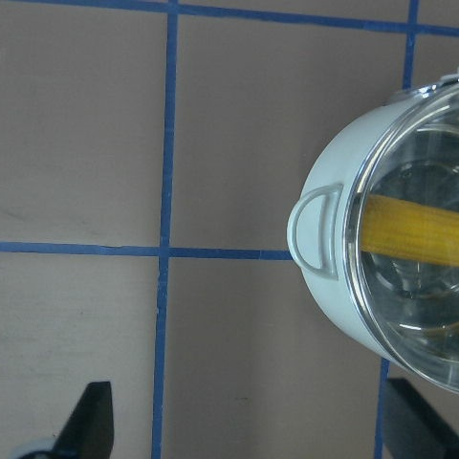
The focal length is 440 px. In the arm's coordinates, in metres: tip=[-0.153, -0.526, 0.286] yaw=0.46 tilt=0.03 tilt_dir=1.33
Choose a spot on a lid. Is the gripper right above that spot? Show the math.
Lid: at (428, 217)
Where the gripper would land: (216, 264)
Gap right in the picture ≈ 0.191 m
Gap up in the picture ≈ 0.047 m
Picture right, in the arm's axes = (cos(yaw), sin(yaw)) = (cos(0.46), sin(0.46)) = (0.896, 0.444)
Picture up, in the arm's axes = (-sin(yaw), cos(yaw)) = (-0.444, 0.896)
Move = gap right · picture right + gap up · picture up = 0.191 · (0.896, 0.444) + 0.047 · (-0.444, 0.896) = (0.150, 0.127) m
Goal = tip + move = (-0.153, -0.526) + (0.150, 0.127) = (-0.003, -0.399) m
Length of the move = √(0.150² + 0.127²) = 0.197 m
Lined up (within 0.02 m)? 0.197 ≥ 0.02, so no
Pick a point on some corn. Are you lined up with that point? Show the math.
Corn: at (407, 229)
Where the gripper would land: (216, 264)
Gap right in the picture ≈ 0.170 m
Gap up in the picture ≈ 0.036 m
Picture right, in the arm's axes = (cos(yaw), sin(yaw)) = (cos(0.46), sin(0.46)) = (0.896, 0.444)
Picture up, in the arm's axes = (-sin(yaw), cos(yaw)) = (-0.444, 0.896)
Move = gap right · picture right + gap up · picture up = 0.170 · (0.896, 0.444) + 0.036 · (-0.444, 0.896) = (0.136, 0.108) m
Goal = tip + move = (-0.153, -0.526) + (0.136, 0.108) = (-0.017, -0.418) m
Length of the move = √(0.136² + 0.108²) = 0.174 m
Lined up (within 0.02 m)? 0.174 ≥ 0.02, so no
